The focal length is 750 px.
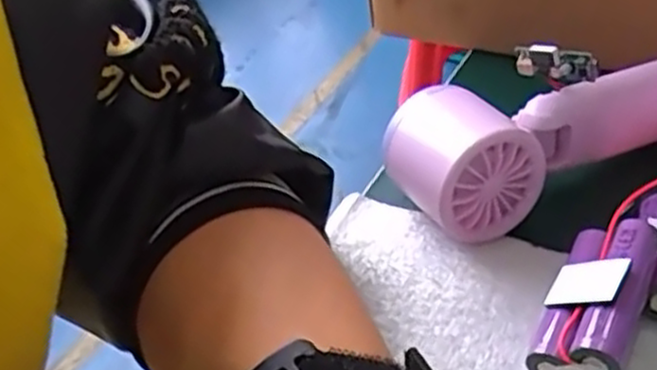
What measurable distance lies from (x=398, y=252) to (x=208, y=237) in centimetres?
9.7

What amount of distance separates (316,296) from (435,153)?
96 millimetres

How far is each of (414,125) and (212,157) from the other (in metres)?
0.100

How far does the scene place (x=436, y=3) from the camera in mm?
438

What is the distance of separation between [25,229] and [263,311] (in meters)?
0.078

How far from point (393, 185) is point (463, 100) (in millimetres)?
52

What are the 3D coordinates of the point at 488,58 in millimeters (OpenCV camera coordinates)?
(98, -78, 453)

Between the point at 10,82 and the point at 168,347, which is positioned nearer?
the point at 10,82

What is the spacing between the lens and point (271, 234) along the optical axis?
0.917 feet

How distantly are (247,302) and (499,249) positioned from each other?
4.97 inches

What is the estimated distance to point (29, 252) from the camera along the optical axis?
0.237 m

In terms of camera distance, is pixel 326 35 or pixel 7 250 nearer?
pixel 7 250

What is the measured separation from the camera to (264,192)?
29.3 cm

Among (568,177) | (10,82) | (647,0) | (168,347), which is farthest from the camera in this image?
(647,0)

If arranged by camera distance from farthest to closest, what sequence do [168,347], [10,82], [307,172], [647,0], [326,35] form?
[326,35] > [647,0] > [307,172] > [168,347] > [10,82]

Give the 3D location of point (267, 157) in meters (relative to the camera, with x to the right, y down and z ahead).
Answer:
(-0.024, -0.011, 0.304)

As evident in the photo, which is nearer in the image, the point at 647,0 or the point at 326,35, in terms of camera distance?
the point at 647,0

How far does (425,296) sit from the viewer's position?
31.4cm

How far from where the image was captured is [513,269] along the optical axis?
0.315 metres

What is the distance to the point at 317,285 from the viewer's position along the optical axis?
269mm

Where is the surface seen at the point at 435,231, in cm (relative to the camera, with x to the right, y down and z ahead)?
(4.8, 2.1, 33.9)

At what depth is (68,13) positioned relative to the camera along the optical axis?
0.248 meters

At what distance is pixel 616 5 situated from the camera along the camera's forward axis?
60.0cm
